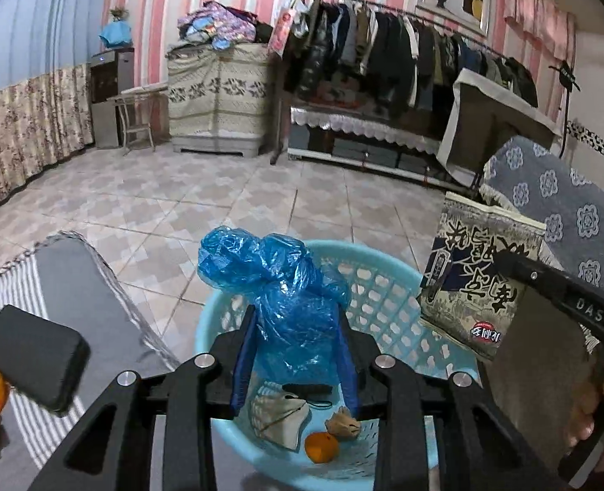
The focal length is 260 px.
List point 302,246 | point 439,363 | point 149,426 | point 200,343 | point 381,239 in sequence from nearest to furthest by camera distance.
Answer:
point 149,426 < point 302,246 < point 200,343 < point 439,363 < point 381,239

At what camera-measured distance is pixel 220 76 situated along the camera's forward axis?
1.482m

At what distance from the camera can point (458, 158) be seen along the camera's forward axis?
1557 millimetres

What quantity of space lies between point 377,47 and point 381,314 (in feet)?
5.558

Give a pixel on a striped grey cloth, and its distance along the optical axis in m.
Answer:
[95, 301], 0.203 m

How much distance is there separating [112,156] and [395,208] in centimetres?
232.4

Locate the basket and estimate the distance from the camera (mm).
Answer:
(383, 292), 303 mm

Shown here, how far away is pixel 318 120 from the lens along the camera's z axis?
5.685 feet

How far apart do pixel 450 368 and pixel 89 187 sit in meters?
2.003

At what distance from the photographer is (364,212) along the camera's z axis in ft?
4.675

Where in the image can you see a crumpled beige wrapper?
(279,417)

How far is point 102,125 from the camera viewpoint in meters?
1.825

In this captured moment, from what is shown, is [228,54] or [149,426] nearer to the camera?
[149,426]

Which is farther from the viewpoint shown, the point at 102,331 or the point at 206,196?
the point at 206,196

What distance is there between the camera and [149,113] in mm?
1923

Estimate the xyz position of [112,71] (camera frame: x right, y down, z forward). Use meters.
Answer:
(-1.739, -1.627, 1.532)

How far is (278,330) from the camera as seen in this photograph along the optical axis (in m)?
0.110

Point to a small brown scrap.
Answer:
(343,422)

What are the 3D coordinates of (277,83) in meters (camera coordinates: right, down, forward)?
(-0.178, -1.240, 1.729)

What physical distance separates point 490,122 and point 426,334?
1.851 metres

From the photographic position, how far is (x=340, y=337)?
0.093 metres
